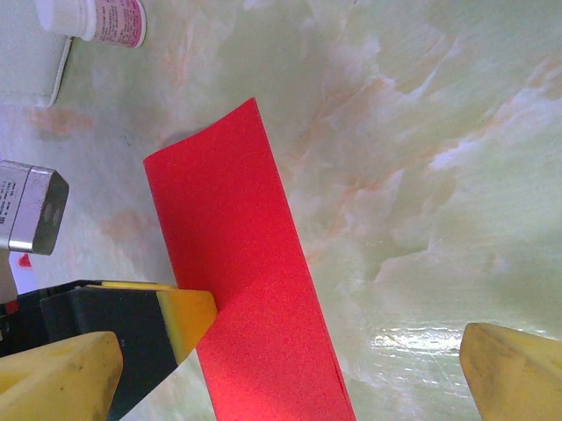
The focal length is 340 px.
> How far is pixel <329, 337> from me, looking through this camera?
Approximately 156 mm.
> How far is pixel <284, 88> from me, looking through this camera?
Approximately 147 mm.
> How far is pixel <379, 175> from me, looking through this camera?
Approximately 125 mm.
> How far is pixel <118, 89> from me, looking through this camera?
Approximately 251 mm.
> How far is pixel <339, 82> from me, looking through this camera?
Approximately 129 mm.
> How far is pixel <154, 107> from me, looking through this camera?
Approximately 222 mm.
